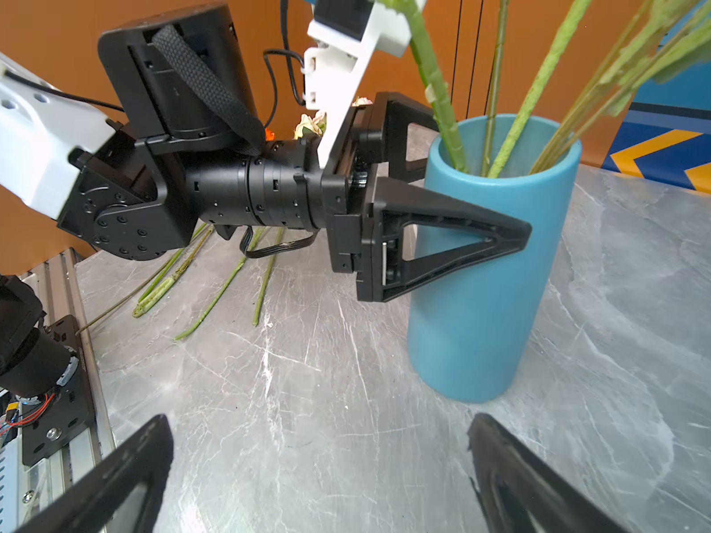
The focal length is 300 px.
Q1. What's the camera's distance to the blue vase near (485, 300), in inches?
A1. Its depth is about 7.8 in.

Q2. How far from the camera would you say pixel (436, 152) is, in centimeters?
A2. Pixel (436, 152) sits about 17.3 cm away.

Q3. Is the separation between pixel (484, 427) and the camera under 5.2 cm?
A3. No

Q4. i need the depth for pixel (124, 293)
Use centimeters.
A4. Approximately 43.9 cm.

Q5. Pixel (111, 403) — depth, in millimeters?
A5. It's about 322 mm away.

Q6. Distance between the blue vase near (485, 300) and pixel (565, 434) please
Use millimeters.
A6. It comes to 163 mm.

